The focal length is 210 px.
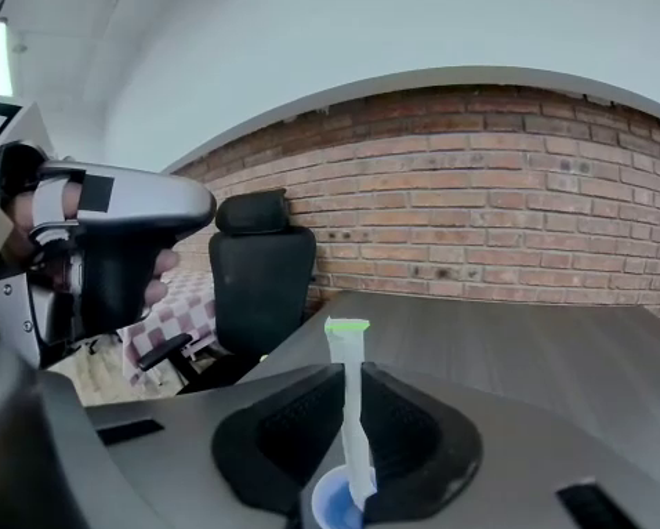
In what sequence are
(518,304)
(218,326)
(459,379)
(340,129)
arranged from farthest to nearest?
(218,326), (340,129), (518,304), (459,379)

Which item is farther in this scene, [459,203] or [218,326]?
[218,326]

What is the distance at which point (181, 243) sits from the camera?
1.32 metres

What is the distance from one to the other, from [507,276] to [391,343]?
417 millimetres

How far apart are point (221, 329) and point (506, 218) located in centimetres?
112.4

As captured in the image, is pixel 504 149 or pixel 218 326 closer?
pixel 504 149

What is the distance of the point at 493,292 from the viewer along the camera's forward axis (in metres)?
0.53

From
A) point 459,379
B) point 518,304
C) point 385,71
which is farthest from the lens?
point 518,304

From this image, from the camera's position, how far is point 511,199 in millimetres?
443

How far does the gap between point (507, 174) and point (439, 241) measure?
0.911ft

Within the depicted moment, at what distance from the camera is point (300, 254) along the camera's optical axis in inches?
27.85

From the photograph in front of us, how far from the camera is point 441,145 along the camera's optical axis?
1.638ft

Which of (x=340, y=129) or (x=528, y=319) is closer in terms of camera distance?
(x=528, y=319)

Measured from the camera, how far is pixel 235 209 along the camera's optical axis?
764 mm

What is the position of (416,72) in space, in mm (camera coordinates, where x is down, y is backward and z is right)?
(-478, -378, 202)

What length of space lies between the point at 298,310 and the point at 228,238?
1.400 feet

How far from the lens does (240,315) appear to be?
0.80 meters

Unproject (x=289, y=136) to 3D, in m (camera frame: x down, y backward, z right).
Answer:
(-0.489, -0.721, -0.163)

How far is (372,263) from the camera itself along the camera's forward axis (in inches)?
27.48

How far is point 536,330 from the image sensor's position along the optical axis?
1.178 ft

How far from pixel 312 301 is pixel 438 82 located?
2.846 ft

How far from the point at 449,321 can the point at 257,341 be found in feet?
2.25

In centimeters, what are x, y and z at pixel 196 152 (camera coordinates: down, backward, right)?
(-54.3, -87.4, -66.5)
